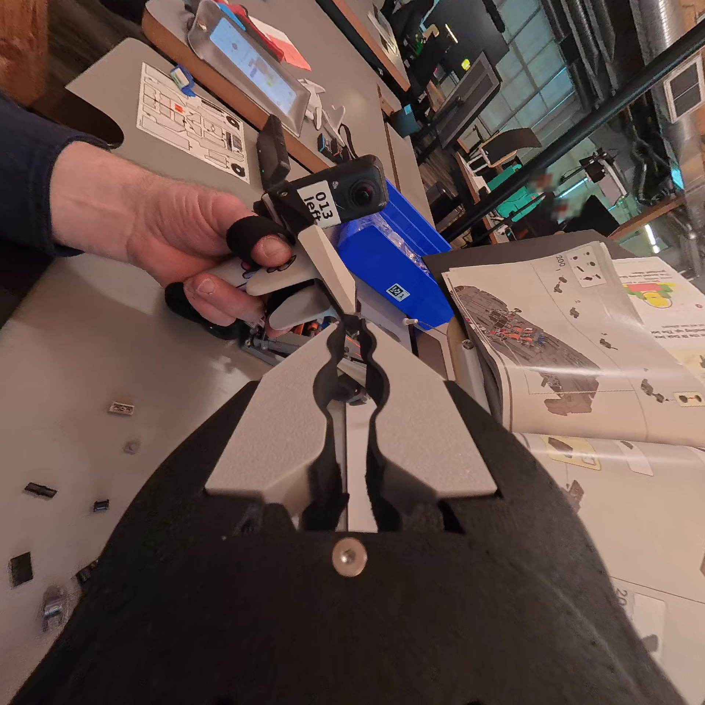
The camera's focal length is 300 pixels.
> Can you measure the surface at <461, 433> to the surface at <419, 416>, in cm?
About 1.1 centimeters.
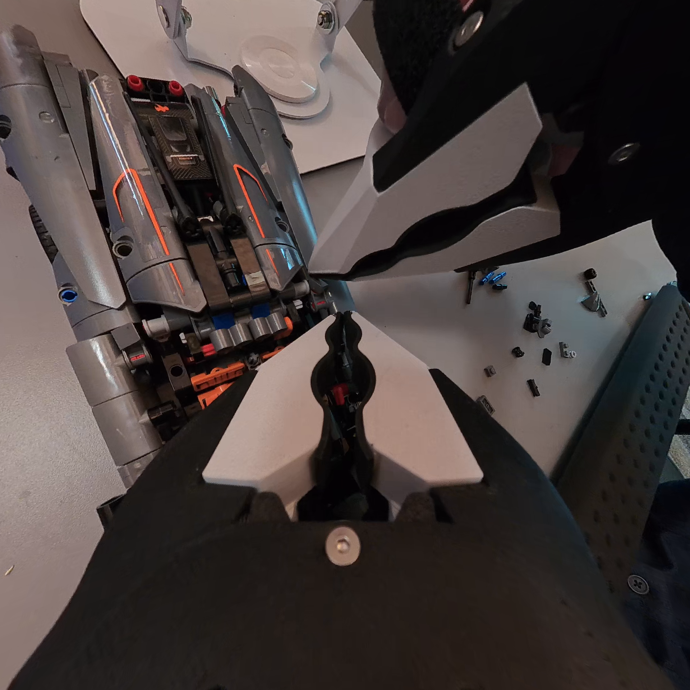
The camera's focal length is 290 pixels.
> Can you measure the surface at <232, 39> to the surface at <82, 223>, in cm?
About 22.9 centimeters.
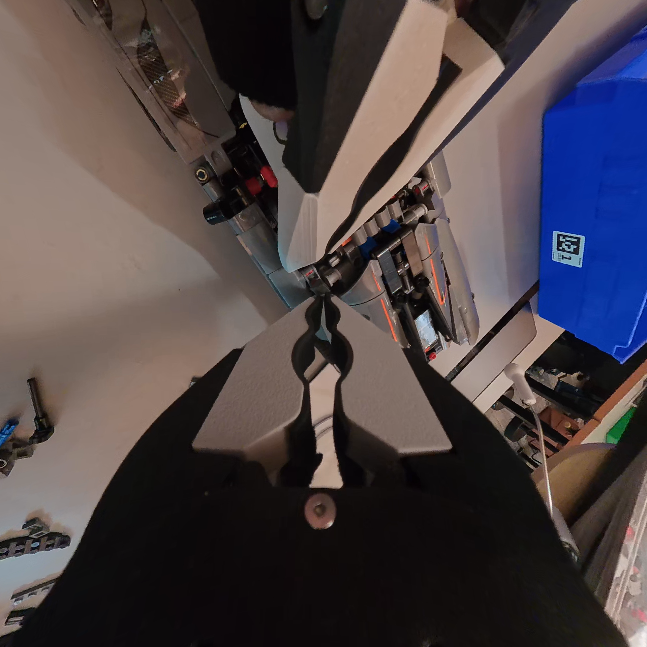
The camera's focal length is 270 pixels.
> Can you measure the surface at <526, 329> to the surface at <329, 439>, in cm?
About 33.2 centimeters.
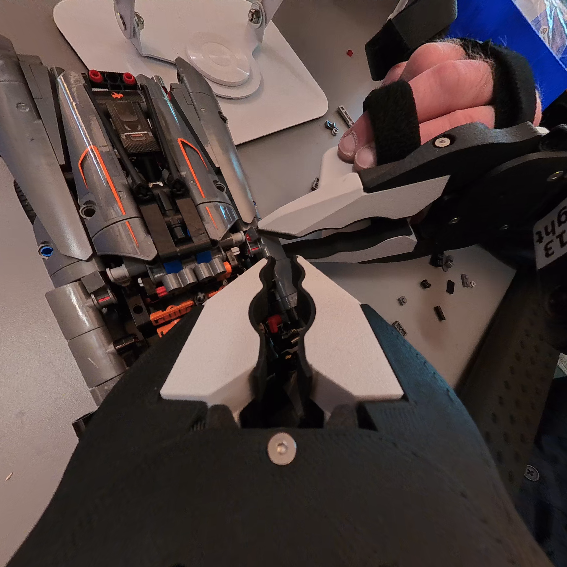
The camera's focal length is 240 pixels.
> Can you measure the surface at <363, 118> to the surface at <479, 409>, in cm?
About 27.5 centimeters.
